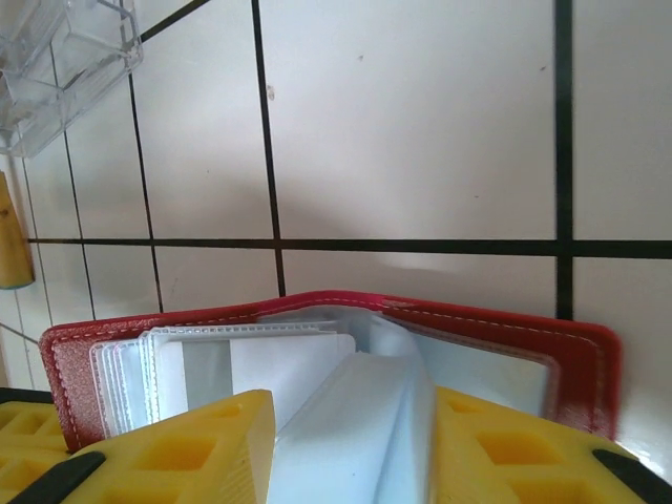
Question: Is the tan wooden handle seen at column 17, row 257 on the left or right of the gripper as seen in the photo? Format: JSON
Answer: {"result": "left"}

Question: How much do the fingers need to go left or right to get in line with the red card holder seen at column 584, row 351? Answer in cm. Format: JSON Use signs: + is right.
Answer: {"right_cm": 5.5}

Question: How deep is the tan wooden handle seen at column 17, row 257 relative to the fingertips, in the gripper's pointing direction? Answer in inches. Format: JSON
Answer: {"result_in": 9.8}

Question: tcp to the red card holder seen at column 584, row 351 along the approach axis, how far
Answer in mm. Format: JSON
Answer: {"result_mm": 7}

